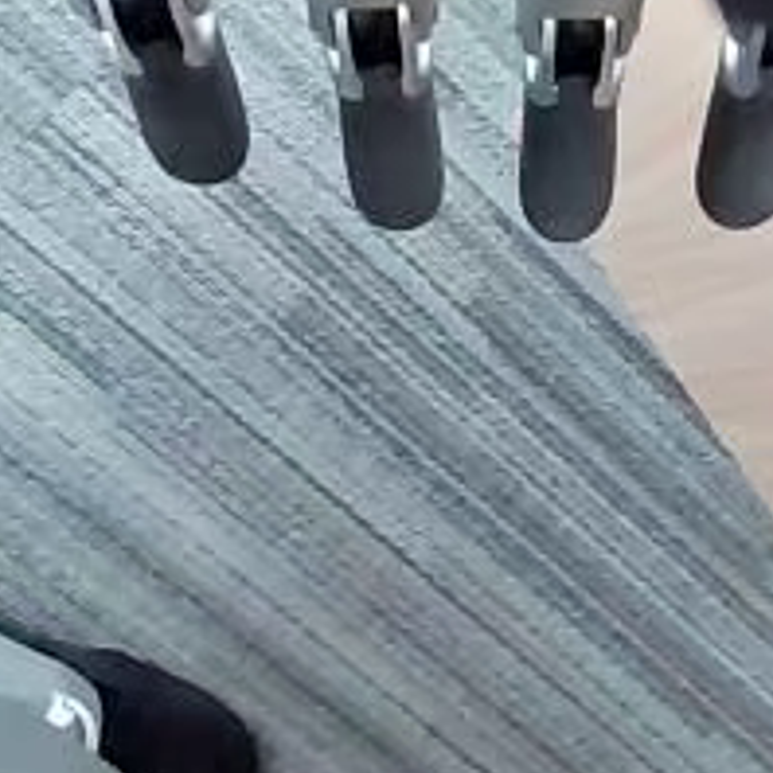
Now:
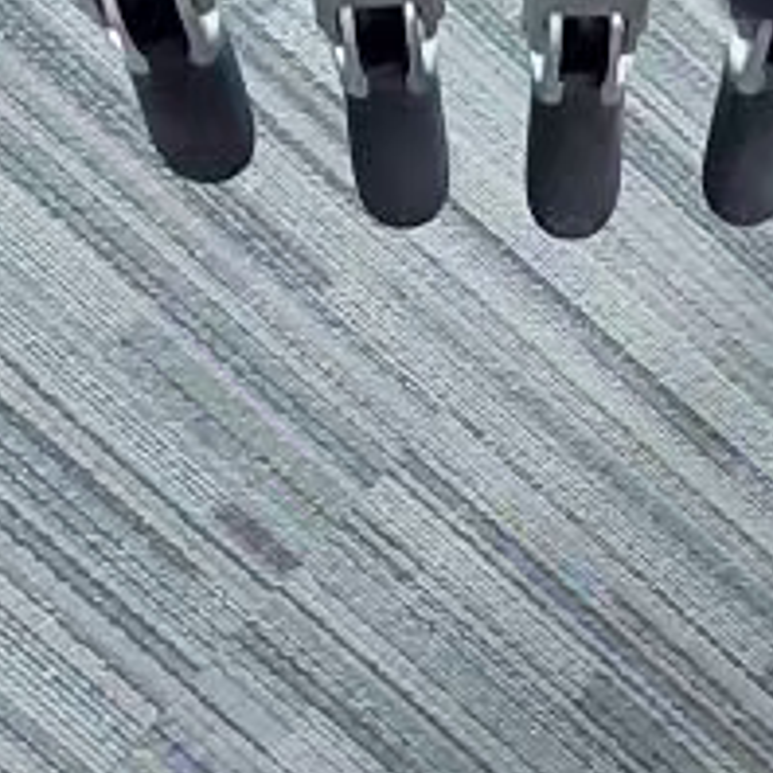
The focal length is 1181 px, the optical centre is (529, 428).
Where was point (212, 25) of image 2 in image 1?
on the gripper
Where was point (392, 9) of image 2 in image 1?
on the gripper
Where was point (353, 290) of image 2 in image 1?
out of view
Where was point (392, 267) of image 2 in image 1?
out of view
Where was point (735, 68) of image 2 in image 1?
on the gripper
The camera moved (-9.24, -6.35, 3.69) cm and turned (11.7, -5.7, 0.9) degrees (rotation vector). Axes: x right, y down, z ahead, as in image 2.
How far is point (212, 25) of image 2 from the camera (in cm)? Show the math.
In image 1: it moves with the camera, so can't triangulate
Estimated depth ≈ 15.0 cm
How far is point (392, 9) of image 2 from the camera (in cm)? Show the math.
In image 1: it moves with the camera, so can't triangulate
Estimated depth ≈ 16.0 cm
